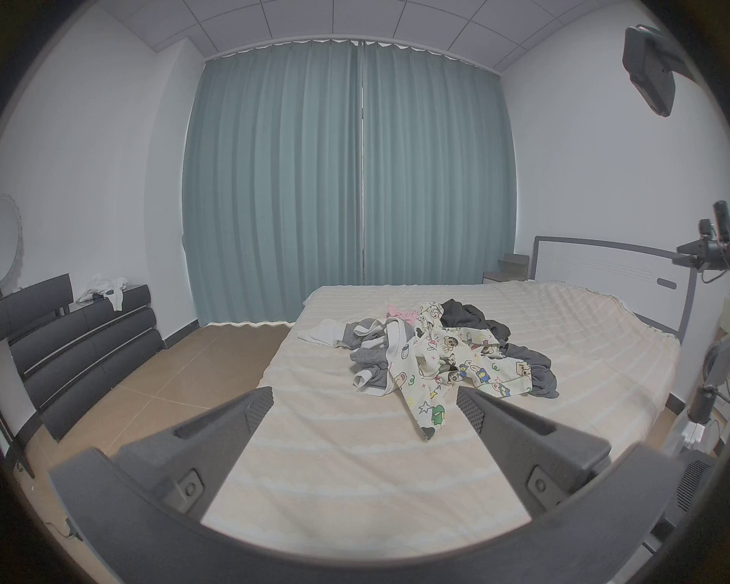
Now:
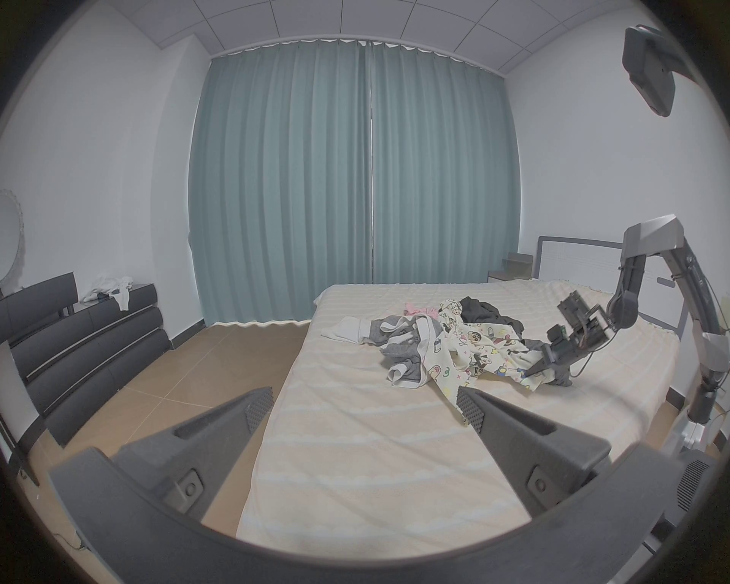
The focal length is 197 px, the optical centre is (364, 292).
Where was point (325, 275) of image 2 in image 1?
[316, 276]
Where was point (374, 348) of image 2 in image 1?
[347, 352]
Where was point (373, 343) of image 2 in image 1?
[347, 347]
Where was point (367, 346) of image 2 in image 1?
[340, 350]
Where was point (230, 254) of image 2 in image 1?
[223, 255]
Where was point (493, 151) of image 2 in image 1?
[488, 150]
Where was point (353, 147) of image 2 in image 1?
[343, 148]
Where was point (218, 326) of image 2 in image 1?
[212, 327]
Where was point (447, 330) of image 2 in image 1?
[420, 335]
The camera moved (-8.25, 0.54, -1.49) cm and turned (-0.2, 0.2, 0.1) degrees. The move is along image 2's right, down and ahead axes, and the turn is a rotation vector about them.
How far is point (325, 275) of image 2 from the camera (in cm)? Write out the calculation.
Match in image 1: (316, 276)
Lens distortion: small
Corrected for the turn = (316, 276) rotated by (0.2, -0.2, -0.1) degrees = (315, 275)
Disparity in x = 315 - 325 = -10 px
Pixels from centre = 315 - 364 = -49 px
Depth = (focal length * move right - pixels from centre * move ahead) / disparity = (197 * (-8.25) - (-49) * (-1.49)) / (-10) = (-1625.25 - 73.01) / (-10) = -1698.26 / (-10) = 169.8 cm
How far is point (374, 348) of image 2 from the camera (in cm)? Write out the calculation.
Match in image 1: (347, 352)
Lens distortion: small
Corrected for the turn = (347, 352) rotated by (0.2, -0.2, -0.1) degrees = (346, 351)
Disparity in x = 346 - 374 = -28 px
Pixels from centre = 346 - 364 = -18 px
Depth = (focal length * move right - pixels from centre * move ahead) / disparity = (197 * (-8.25) - (-18) * (-1.49)) / (-28) = (-1625.25 - 26.82) / (-28) = -1652.07 / (-28) = 59.0 cm
